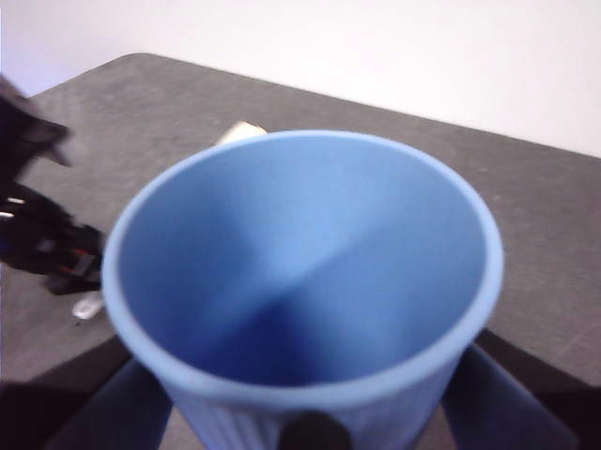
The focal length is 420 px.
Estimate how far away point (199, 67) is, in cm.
94.7
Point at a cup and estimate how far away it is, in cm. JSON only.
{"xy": [293, 274], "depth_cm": 14.1}
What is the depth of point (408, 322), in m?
0.121
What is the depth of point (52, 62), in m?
1.128
